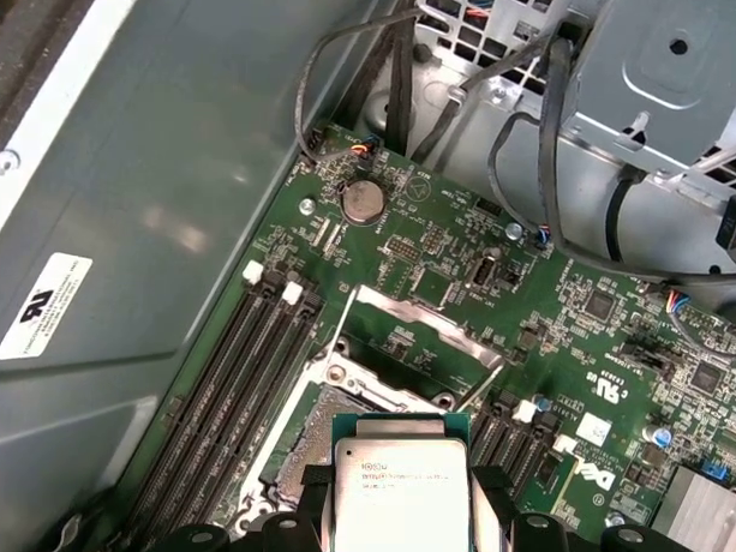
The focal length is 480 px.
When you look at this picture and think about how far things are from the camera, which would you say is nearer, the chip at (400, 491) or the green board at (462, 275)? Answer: The chip is the nearer one.
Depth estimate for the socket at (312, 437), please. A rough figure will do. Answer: 22 cm, roughly.
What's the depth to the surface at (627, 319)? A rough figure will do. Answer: It's roughly 22 cm from the lens.
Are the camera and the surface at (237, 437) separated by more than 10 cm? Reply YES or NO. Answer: YES
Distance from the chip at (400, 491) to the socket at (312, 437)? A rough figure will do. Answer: Around 9 cm, point to point.
